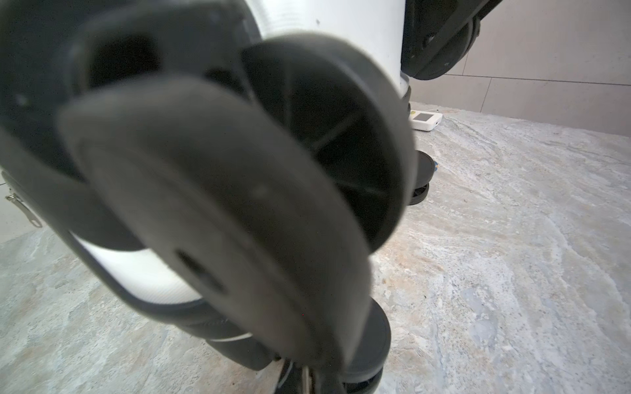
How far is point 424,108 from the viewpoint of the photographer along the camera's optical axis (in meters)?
0.530

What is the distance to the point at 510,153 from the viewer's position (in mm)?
341

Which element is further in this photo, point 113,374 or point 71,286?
point 71,286

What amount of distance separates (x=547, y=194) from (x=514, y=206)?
4.8 cm

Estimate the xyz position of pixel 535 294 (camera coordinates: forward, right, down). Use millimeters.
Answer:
(185, 193, 67)

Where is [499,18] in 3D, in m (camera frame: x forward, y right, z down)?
(0.429, 0.377, -0.345)

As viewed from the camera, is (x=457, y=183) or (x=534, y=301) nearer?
(x=534, y=301)

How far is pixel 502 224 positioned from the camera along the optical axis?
24.3 cm

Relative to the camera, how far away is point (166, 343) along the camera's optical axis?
200 millimetres

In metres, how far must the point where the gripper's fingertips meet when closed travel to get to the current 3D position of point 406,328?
0.126

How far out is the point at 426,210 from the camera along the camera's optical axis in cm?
27.5

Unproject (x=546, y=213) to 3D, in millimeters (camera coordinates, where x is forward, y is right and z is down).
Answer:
(246, 269, 5)

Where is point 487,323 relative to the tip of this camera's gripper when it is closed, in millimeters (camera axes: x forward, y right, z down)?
(80, 145, 34)

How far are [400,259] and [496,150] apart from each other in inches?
10.81

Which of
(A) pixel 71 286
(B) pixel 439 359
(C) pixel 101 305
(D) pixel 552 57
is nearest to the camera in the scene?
(B) pixel 439 359

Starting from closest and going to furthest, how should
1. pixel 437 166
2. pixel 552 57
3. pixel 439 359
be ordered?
pixel 439 359
pixel 437 166
pixel 552 57

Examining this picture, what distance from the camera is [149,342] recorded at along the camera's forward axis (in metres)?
0.203

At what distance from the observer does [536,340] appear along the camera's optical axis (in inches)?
6.36

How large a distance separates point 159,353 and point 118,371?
0.113ft

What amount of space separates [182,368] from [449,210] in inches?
12.39

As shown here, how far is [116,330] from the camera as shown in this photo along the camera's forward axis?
21.7cm

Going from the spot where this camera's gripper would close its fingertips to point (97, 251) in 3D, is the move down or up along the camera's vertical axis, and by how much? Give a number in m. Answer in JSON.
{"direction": "up", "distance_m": 0.038}

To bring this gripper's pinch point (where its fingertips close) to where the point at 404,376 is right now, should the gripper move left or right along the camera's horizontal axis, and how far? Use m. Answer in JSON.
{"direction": "right", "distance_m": 0.071}

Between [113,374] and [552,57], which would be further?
[552,57]

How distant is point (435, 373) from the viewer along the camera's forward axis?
0.511 ft

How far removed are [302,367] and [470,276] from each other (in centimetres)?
20.8

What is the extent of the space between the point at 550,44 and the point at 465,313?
1.680ft
